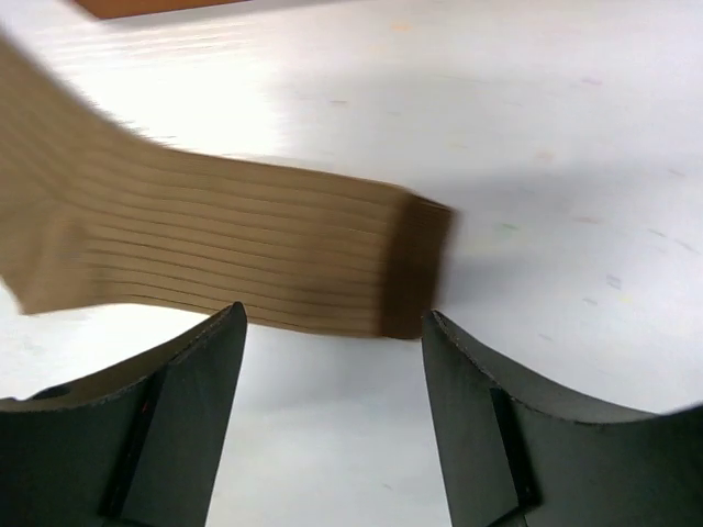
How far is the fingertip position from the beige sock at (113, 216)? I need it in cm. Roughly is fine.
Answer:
11 cm
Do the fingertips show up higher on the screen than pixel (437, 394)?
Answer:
yes
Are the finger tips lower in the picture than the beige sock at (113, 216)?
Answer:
yes
